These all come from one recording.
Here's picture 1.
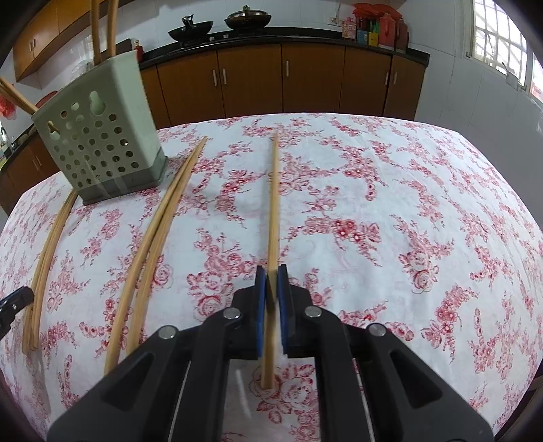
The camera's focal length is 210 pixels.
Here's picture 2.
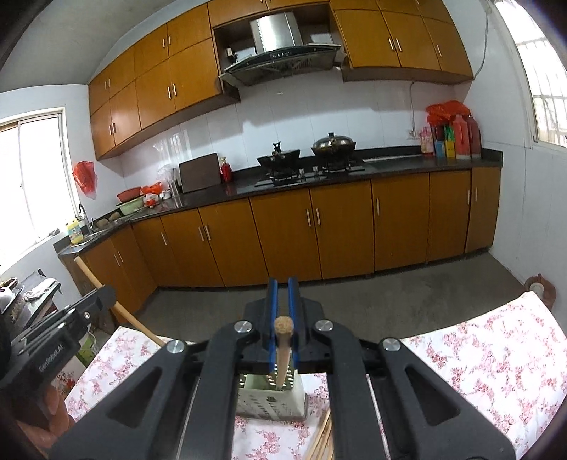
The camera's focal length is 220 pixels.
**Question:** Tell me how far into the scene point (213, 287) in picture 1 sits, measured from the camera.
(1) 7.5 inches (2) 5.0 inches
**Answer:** (2) 5.0 inches

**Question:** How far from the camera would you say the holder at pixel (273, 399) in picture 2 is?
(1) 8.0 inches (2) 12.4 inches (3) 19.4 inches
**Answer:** (1) 8.0 inches

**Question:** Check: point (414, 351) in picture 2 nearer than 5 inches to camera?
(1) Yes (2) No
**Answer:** (2) No

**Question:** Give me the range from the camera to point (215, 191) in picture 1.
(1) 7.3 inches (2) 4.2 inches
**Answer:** (1) 7.3 inches

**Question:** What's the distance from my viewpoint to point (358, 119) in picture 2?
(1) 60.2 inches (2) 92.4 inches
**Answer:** (1) 60.2 inches

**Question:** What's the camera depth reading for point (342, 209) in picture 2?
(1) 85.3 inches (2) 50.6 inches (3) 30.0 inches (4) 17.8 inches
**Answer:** (2) 50.6 inches

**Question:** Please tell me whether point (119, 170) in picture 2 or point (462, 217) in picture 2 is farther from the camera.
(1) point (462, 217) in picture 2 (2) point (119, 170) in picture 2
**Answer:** (2) point (119, 170) in picture 2

